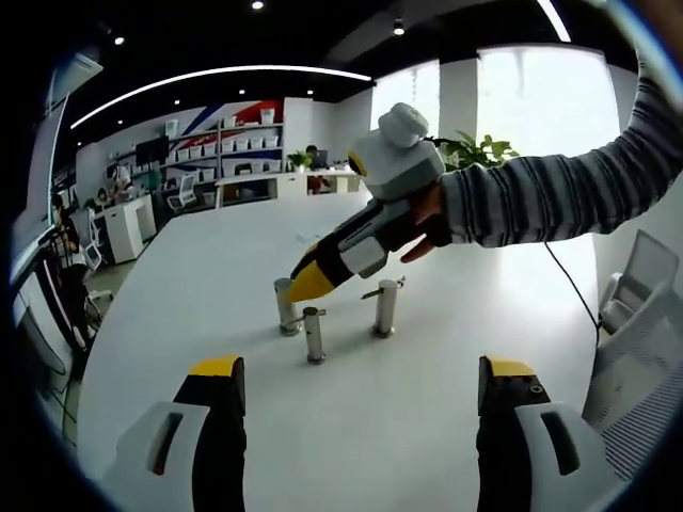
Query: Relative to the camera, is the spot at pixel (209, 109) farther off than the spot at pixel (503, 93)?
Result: Yep
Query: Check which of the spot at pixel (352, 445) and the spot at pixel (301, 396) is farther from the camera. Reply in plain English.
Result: Of the two, the spot at pixel (352, 445) and the spot at pixel (301, 396), the farther is the spot at pixel (301, 396).
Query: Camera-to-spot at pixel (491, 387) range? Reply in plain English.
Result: The spot at pixel (491, 387) has a depth from the camera of 70 mm.
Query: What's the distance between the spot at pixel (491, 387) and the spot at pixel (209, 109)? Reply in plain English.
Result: The Euclidean distance from the spot at pixel (491, 387) to the spot at pixel (209, 109) measures 6012 mm.
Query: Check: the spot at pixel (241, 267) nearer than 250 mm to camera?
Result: Nope
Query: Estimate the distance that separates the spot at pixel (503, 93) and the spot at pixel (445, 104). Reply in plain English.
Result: The segment joining the spot at pixel (503, 93) and the spot at pixel (445, 104) has a length of 869 mm.
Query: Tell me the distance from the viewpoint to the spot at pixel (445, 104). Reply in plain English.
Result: The spot at pixel (445, 104) lies at roughly 2367 mm from the camera.
